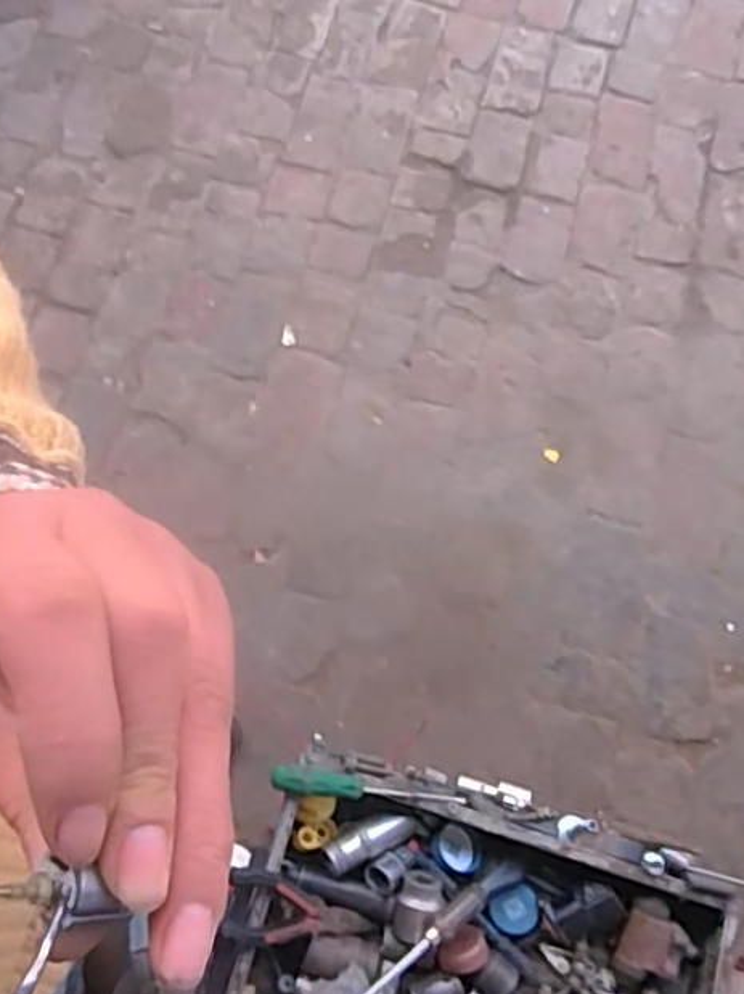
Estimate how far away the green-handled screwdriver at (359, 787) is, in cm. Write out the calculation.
Opposite edges: (271, 783), (465, 798)
Real span across the view ≈ 14.8 cm
Span in the image = √((465 - 271)² + (798 - 783)²) = 195 px
Focal length ≈ 900 px
Distance = focal length × real span / span in the image = 900 × 14.8 / 195 = 68.3 cm
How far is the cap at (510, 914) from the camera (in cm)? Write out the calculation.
Opposite edges: (487, 918), (537, 895)
Real span across the view ≈ 4.3 cm
Span in the image = √((537 - 487)² + (918 - 895)²) = 55 px
Distance = focal length × real span / span in the image = 900 × 4.3 / 55 = 70.4 cm
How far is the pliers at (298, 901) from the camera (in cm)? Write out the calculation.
Opposite edges: (228, 941), (342, 930)
Real span across the view ≈ 8.7 cm
Span in the image = √((342 - 228)² + (941 - 930)²) = 115 px
Distance = focal length × real span / span in the image = 900 × 8.7 / 115 = 68.1 cm
